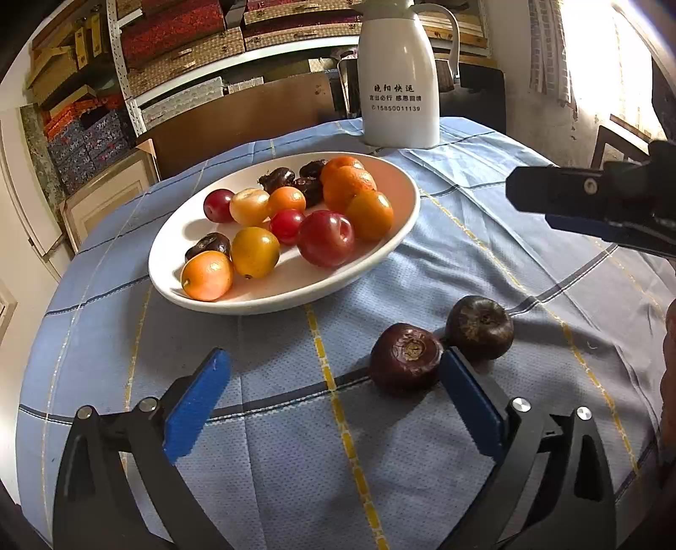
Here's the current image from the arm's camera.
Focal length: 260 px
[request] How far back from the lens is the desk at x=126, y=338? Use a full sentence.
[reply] The desk at x=126, y=338 lies at roughly 178 millimetres from the camera.
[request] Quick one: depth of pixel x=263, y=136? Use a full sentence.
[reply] The estimated depth of pixel x=263, y=136 from the camera is 982 millimetres.
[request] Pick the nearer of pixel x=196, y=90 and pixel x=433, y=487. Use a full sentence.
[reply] Looking at pixel x=196, y=90 and pixel x=433, y=487, the camera sits closer to pixel x=433, y=487.
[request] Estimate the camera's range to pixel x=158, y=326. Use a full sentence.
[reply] From the viewpoint of this photo, pixel x=158, y=326 is 184 millimetres away.
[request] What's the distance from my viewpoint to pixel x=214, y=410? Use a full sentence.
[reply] The camera is separated from pixel x=214, y=410 by 131 millimetres.
